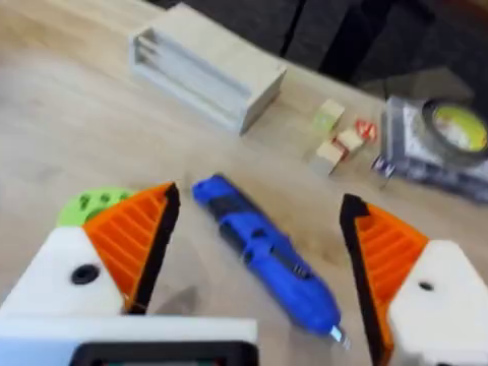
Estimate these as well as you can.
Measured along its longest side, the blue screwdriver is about 21 centimeters.
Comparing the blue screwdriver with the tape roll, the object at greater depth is the tape roll.
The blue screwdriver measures 5 centimeters across.
